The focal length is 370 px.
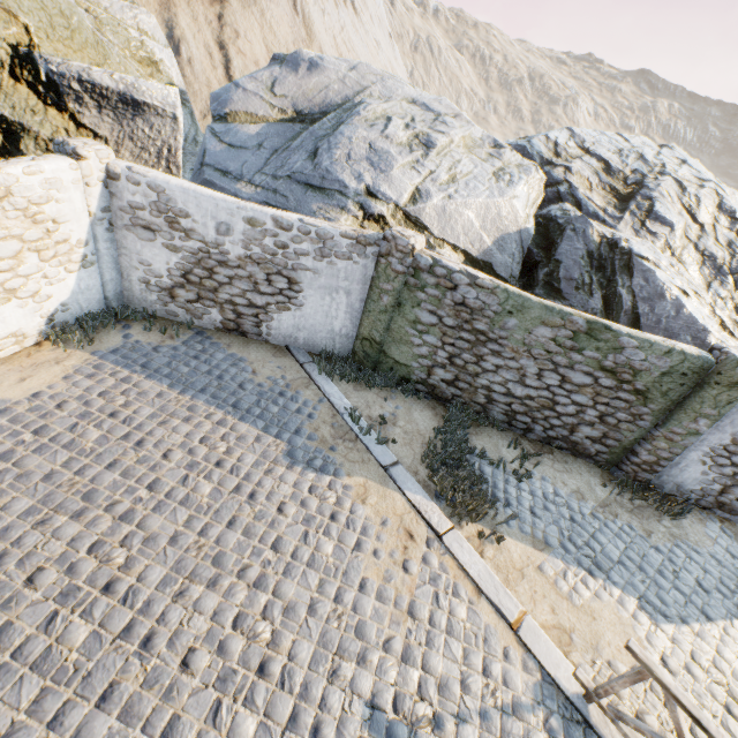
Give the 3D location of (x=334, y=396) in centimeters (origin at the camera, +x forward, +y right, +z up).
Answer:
(774, -71, -57)

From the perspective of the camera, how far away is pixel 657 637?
17.7 feet

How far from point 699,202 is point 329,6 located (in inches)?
1283

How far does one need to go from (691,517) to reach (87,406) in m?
11.7

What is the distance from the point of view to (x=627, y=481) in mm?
7789

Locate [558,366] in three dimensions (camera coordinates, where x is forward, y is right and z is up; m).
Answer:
(7.30, 3.76, 0.06)

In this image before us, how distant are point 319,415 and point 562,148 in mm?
13806

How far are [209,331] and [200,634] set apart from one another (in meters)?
6.09

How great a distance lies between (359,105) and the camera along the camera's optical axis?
10.0m

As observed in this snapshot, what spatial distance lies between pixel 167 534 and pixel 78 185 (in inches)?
244

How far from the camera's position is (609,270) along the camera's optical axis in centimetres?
898

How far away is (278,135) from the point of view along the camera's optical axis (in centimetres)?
986

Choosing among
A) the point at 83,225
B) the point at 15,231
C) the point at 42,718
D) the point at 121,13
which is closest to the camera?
the point at 42,718

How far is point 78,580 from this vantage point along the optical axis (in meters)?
4.23

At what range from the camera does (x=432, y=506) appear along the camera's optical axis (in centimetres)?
617

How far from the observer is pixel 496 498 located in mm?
6492

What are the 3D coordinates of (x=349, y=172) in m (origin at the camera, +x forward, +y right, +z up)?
(8.38, -0.43, 4.47)

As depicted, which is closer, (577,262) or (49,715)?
(49,715)

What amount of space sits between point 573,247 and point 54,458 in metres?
11.2

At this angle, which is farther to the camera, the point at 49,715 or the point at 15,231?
the point at 15,231

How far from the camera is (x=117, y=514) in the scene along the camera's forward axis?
4887 mm

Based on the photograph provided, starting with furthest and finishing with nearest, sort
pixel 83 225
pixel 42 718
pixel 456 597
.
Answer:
pixel 83 225, pixel 456 597, pixel 42 718

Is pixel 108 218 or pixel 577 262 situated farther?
pixel 577 262
